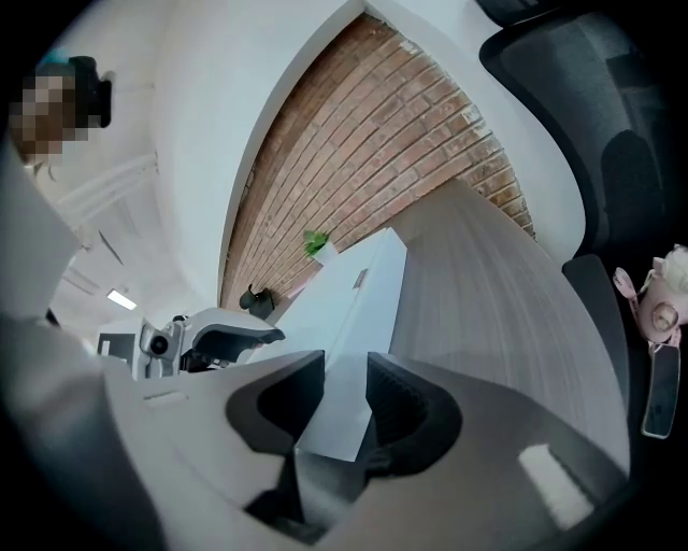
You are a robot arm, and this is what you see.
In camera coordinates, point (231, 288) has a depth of 2092 mm.
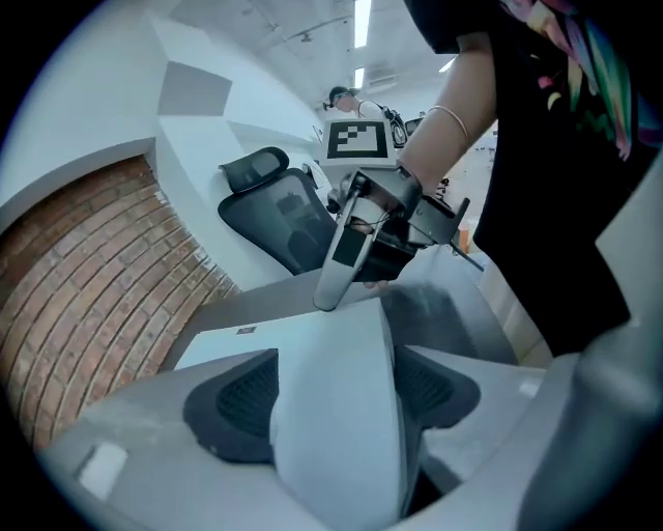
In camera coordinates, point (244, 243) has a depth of 549 mm.
